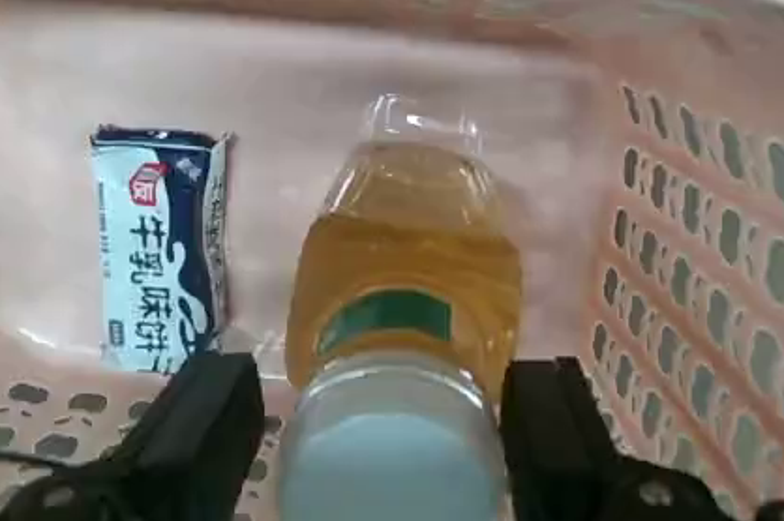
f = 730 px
> Planning a pinch grasp on the packet at (x=162, y=244): how wide is it? Tell me briefly.
Measured across, the packet at (x=162, y=244) comes to 4.2 cm.
> how big is the packet at (x=162, y=244) lengthwise
Tell me briefly.
End to end, the packet at (x=162, y=244) spans about 8.9 cm.
